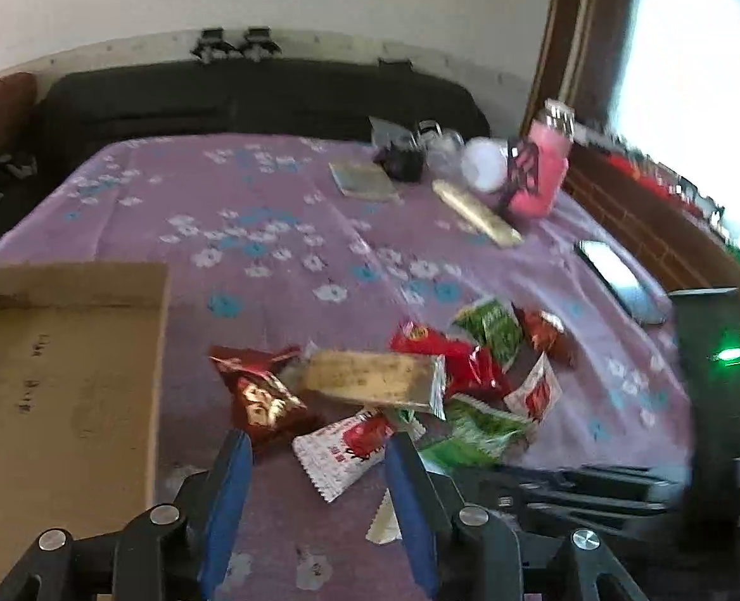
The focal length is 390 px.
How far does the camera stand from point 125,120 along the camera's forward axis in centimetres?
113.1

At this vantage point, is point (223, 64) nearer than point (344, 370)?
No

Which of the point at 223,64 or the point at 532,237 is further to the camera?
the point at 223,64

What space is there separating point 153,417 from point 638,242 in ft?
4.109

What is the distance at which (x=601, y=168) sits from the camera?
109.5 cm

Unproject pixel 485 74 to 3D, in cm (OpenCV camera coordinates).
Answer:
(58.6, -109.1, 159.4)

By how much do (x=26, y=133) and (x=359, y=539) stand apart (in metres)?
1.809

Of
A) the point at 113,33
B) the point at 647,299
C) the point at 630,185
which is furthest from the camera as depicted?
the point at 113,33

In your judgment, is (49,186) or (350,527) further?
(49,186)

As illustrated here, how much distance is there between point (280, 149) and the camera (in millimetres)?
585

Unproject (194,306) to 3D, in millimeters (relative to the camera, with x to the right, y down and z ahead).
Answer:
(-131, 3, 272)

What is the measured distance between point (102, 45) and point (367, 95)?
1.152 m

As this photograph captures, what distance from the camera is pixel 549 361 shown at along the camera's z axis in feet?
1.007

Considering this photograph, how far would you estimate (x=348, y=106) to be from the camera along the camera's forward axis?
1.354 metres

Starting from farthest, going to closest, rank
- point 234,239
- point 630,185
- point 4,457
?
point 630,185, point 234,239, point 4,457

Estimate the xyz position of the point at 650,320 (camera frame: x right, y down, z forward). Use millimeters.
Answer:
(354, 14, 395)

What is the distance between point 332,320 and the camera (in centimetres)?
29.0

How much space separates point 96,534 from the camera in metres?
0.125

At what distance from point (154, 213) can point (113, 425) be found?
10.82 inches

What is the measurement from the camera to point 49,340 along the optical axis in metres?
0.202

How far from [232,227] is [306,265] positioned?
0.321ft

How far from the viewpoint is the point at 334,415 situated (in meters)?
0.221

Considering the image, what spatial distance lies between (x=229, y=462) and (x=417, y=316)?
0.234m
